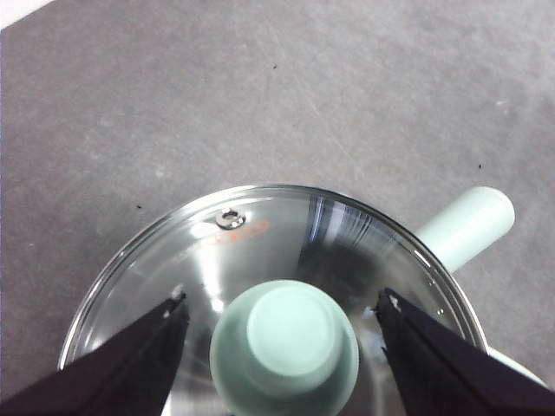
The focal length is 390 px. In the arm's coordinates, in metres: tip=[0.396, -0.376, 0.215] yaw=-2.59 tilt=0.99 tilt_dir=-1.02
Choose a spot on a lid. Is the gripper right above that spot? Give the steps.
Lid: pixel (260, 260)
Spot straight below the gripper: (287, 302)
Offset right in the image ≈ -0.012 m
Offset up in the image ≈ 0.041 m
Image right, in the arm's axes = (cos(yaw), sin(yaw)) = (cos(-2.59), sin(-2.59)) = (-0.852, -0.524)
Image up, in the arm's axes = (-sin(yaw), cos(yaw)) = (0.524, -0.852)
Move = offset right × image right + offset up × image up = -0.012 × (-0.852, -0.524) + 0.041 × (0.524, -0.852) = (0.032, -0.029) m
Target = tip + move = (0.396, -0.376) + (0.032, -0.029) = (0.428, -0.405) m
Length of the move = √(0.032² + (-0.029)²) = 0.043 m
Lined up (within 0.02 m)? 0.043 ≥ 0.02, so no
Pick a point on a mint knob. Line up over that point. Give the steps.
Mint knob: pixel (284, 348)
Spot straight below the gripper: (287, 302)
Offset right in the image ≈ -0.001 m
Offset up in the image ≈ -0.015 m
Image right, in the arm's axes = (cos(yaw), sin(yaw)) = (cos(-2.59), sin(-2.59)) = (-0.852, -0.524)
Image up, in the arm's axes = (-sin(yaw), cos(yaw)) = (0.524, -0.852)
Move = offset right × image right + offset up × image up = -0.001 × (-0.852, -0.524) + (-0.015) × (0.524, -0.852) = (-0.007, 0.013) m
Target = tip + move = (0.396, -0.376) + (-0.007, 0.013) = (0.389, -0.363) m
Length of the move = √((-0.007)² + 0.013²) = 0.015 m
Already lined up (within 0.02 m)? 0.015 < 0.02, so yes
